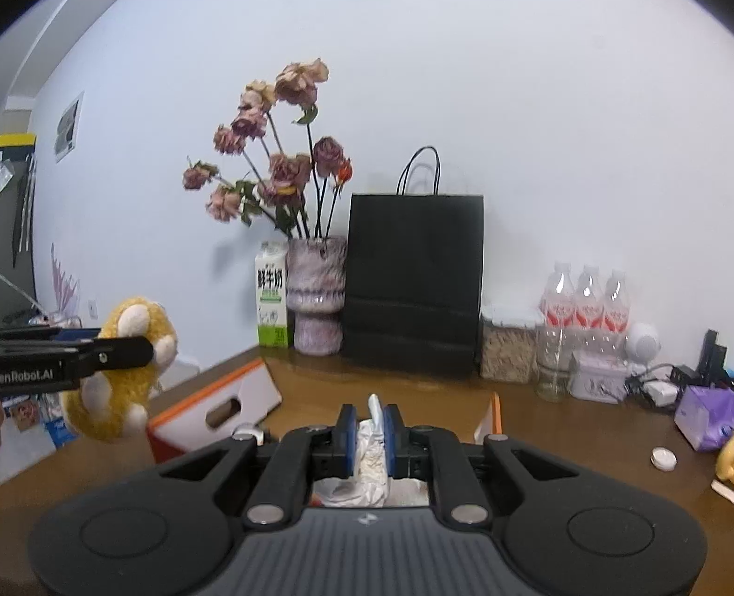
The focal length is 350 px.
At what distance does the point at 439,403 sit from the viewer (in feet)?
1.350

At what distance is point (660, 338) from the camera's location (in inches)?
21.16

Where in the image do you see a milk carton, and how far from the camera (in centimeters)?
(271, 299), 75.1 centimeters

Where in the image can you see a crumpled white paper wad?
[370,455]

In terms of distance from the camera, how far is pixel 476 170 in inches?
25.48

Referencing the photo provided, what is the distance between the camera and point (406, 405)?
1.397 ft

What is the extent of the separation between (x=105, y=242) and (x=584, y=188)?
164.2 cm

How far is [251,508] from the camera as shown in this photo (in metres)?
0.053

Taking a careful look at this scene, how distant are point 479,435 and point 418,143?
0.575 metres

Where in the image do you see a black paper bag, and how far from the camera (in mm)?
(415, 278), 616 mm

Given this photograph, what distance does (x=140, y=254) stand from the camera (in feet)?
3.499

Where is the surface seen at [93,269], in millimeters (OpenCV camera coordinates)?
(-1259, -168, 1233)

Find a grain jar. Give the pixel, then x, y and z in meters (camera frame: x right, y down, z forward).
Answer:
[508,344], at (0.249, 0.078, 0.572)

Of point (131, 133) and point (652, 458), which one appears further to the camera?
point (131, 133)

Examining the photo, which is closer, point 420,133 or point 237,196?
point 237,196

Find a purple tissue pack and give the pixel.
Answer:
(706, 415)

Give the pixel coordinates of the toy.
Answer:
(134, 390)

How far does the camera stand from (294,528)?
0.159ft

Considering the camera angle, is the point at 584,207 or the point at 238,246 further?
the point at 238,246

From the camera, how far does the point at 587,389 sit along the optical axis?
50.2 centimetres

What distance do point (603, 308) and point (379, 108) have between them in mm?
625

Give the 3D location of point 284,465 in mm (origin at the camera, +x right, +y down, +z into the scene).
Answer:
(-19, 38, 72)

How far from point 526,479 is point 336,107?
32.79 inches
